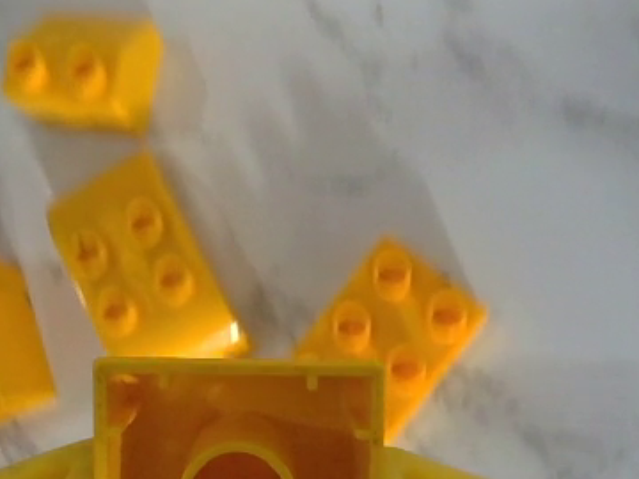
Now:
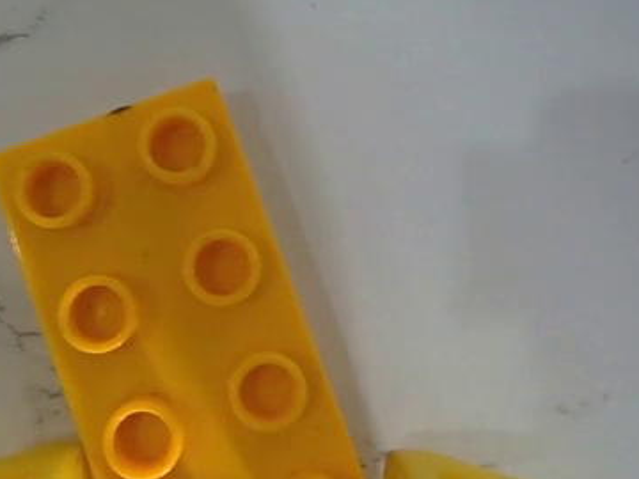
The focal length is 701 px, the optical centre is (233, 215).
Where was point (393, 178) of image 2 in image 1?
[575, 280]
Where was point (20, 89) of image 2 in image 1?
[365, 214]
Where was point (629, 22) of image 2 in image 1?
out of view
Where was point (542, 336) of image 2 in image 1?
out of view
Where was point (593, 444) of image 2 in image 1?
out of view
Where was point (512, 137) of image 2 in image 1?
out of view
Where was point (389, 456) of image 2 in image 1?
moved
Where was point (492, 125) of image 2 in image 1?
out of view
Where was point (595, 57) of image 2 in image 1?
out of view
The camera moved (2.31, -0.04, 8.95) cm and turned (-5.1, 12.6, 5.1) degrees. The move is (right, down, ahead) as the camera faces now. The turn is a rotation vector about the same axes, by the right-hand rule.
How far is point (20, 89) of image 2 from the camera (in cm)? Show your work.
Match in image 1: (365, 214)
Lens distortion: small
Corrected for the turn = (365, 214) rotated by (5.1, -12.6, -5.1) degrees = (206, 147)
Disparity in x = 206 − 20 = 186 px
Pixels from centre = 206 − 233 = -27 px
Depth = (focal length × move right − pixels from centre × move ahead) ÷ disparity = (701 × 2.31 − (-27) × 8.95) ÷ 186 = (1619.31 − (-241.65)) ÷ 186 = 1860.96 ÷ 186 = 10.0 cm
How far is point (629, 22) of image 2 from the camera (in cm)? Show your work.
Match in image 1: out of view, so can't triangulate
Estimated depth ≈ 10.4 cm
